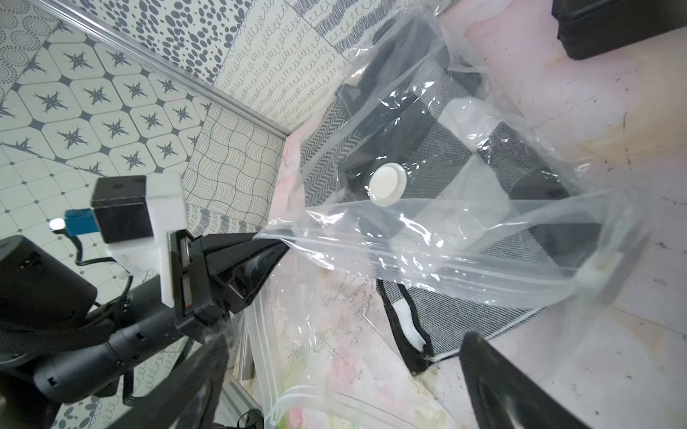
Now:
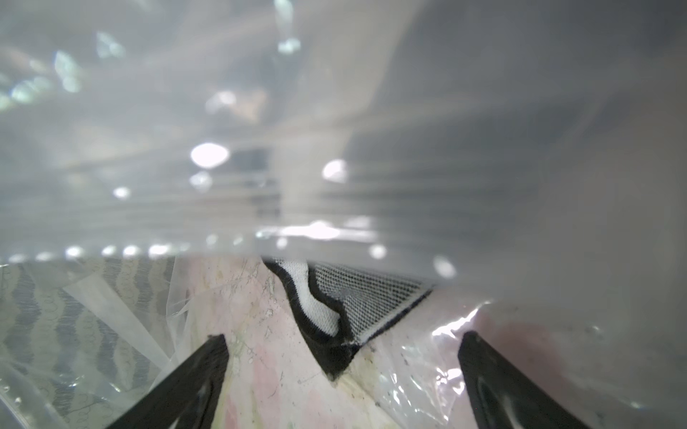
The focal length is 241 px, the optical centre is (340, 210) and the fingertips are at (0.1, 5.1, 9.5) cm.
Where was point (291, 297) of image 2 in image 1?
[395, 324]
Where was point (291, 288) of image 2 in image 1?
[395, 319]
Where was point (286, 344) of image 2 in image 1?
[370, 352]
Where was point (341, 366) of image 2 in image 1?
[422, 370]
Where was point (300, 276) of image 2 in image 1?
[405, 314]
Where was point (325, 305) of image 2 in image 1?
[419, 334]
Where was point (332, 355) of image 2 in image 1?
[419, 362]
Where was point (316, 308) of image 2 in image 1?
[413, 334]
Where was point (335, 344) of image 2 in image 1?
[421, 357]
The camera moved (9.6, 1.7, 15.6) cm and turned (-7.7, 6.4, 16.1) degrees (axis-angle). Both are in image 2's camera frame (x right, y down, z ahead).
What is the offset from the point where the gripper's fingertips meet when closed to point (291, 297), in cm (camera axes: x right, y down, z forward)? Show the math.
Match in image 1: (395, 324)
Lens distortion: small
Corrected for the turn = (395, 324) rotated by (7.7, -6.4, -16.1) degrees = (389, 270)
Disparity in x = 389 - 291 = 98 px
Pixels from centre = 389 - 340 = 49 px
Depth = (focal length · move right - pixels from centre · move ahead) / disparity = (241 · 9.6 - 49 · 15.6) / 98 = (2313.6 - 764.4) / 98 = 1549.2 / 98 = 15.8 cm
Right of the camera ≈ -3.2 cm
Down from the camera ≈ 5.4 cm
From the fingertips = (right, down, depth) - fingertips = (-3.2, 5.4, 15.8) - (0.1, 5.1, 9.5) = (-3.3, 0.3, 6.3) cm
Would the fingertips close on that exact spot? no
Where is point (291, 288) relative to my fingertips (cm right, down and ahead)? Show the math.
Match in image 1: (395, 319)
Lens distortion: small
Corrected for the turn = (395, 319) rotated by (7.7, -6.4, -16.1) degrees = (387, 266)
Disparity in x = 387 - 291 = 96 px
Pixels from centre = 387 - 340 = 47 px
Depth = (focal length · move right - pixels from centre · move ahead) / disparity = (241 · 9.6 - 47 · 15.6) / 96 = (2313.6 - 733.2) / 96 = 1580.4 / 96 = 16.5 cm
Right of the camera ≈ -3.4 cm
Down from the camera ≈ 5.0 cm
From the fingertips = (right, down, depth) - fingertips = (-3.4, 5.0, 16.5) - (0.1, 5.1, 9.5) = (-3.5, -0.1, 7.0) cm
Would the fingertips close on that exact spot? no
